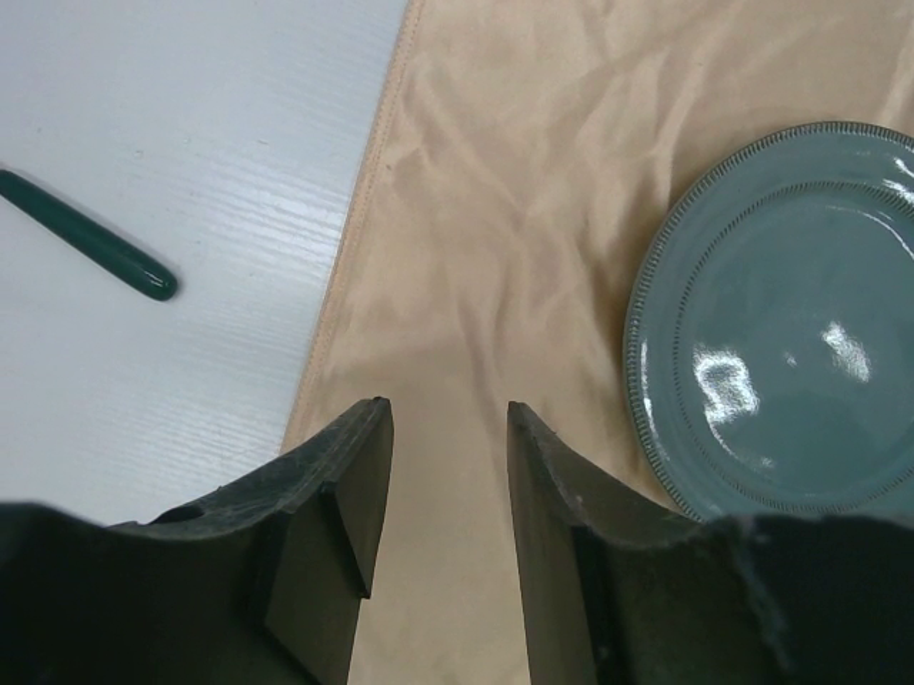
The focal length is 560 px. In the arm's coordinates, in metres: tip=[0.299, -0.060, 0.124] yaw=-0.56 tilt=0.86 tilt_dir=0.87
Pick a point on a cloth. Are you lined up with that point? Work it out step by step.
Cloth: at (544, 127)
Going straight down, the gripper lands at: (418, 372)
Offset right in the picture: about 0.059 m
Offset up in the picture: about 0.116 m
Picture right, in the arm's axes = (cos(yaw), sin(yaw)) = (cos(-0.56), sin(-0.56)) = (0.847, -0.531)
Picture up, in the arm's axes = (-sin(yaw), cos(yaw)) = (0.531, 0.847)
Move = offset right * picture right + offset up * picture up = 0.059 * (0.847, -0.531) + 0.116 * (0.531, 0.847) = (0.112, 0.067) m
New position = tip + move = (0.299, -0.060) + (0.112, 0.067) = (0.411, 0.007) m
Length of the move = sqrt(0.112^2 + 0.067^2) = 0.131 m
Lined up (within 0.02 m)? 0.131 >= 0.02, so no
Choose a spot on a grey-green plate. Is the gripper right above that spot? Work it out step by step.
Grey-green plate: at (769, 331)
Going straight down, the gripper lands at: (418, 372)
Offset right in the picture: about 0.176 m
Offset up in the picture: about 0.019 m
Picture right, in the arm's axes = (cos(yaw), sin(yaw)) = (cos(-0.56), sin(-0.56)) = (0.847, -0.531)
Picture up, in the arm's axes = (-sin(yaw), cos(yaw)) = (0.531, 0.847)
Move = offset right * picture right + offset up * picture up = 0.176 * (0.847, -0.531) + 0.019 * (0.531, 0.847) = (0.159, -0.077) m
New position = tip + move = (0.299, -0.060) + (0.159, -0.077) = (0.458, -0.137) m
Length of the move = sqrt(0.159^2 + (-0.077)^2) = 0.177 m
Lined up (within 0.02 m)? 0.177 >= 0.02, so no
